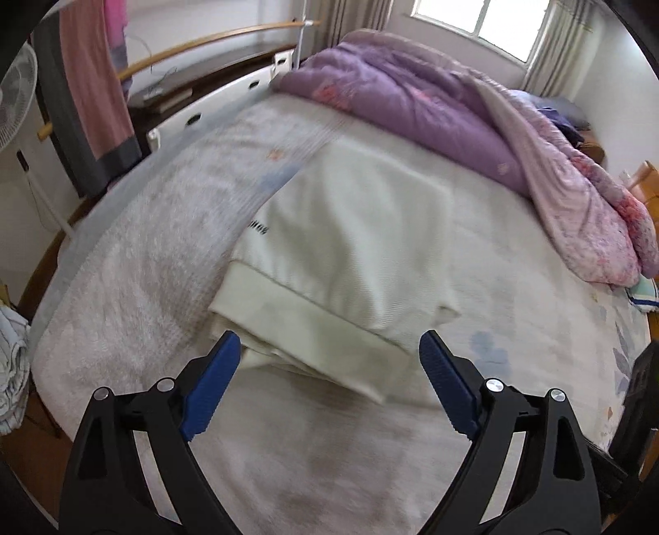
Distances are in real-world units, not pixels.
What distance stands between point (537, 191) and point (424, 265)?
1.736 feet

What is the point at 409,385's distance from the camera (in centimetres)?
26.9

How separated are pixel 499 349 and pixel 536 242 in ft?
1.085

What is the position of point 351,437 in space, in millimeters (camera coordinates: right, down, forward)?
(23, 191, 232)

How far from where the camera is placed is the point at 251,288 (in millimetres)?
248

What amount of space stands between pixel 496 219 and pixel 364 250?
38.6 centimetres

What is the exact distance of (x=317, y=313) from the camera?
25.0cm

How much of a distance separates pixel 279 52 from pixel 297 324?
2.051 m

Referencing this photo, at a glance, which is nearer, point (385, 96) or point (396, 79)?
point (385, 96)

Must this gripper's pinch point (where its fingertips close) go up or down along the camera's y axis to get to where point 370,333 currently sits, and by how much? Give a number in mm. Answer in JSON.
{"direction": "down", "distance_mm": 34}

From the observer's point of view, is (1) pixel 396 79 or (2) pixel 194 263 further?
(1) pixel 396 79

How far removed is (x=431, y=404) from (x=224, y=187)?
431 millimetres

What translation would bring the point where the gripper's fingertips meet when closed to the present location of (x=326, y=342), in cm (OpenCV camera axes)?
(-0.3, 4.1, 11.1)

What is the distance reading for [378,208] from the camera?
305 mm

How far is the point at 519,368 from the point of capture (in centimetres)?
29.0

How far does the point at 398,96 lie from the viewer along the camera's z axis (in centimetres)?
53.5

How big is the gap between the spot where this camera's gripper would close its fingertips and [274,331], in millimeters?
119

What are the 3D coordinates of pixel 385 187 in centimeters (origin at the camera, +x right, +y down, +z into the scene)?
(7.3, -10.3, 32.1)

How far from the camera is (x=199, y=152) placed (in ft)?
1.321

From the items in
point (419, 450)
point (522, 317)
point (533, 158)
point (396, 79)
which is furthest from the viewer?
point (396, 79)

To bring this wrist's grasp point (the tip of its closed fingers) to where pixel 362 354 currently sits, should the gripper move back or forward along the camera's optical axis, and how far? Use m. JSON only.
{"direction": "forward", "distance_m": 0.110}

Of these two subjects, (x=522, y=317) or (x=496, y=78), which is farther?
(x=496, y=78)

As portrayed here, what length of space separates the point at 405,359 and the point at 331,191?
211 mm

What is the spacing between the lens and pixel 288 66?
1.562 m

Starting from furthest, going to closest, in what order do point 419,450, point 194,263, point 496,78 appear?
point 496,78 → point 194,263 → point 419,450

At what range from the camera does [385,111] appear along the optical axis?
1.754 ft

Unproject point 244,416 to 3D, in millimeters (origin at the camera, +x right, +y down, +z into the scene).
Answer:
(-93, 164, 226)
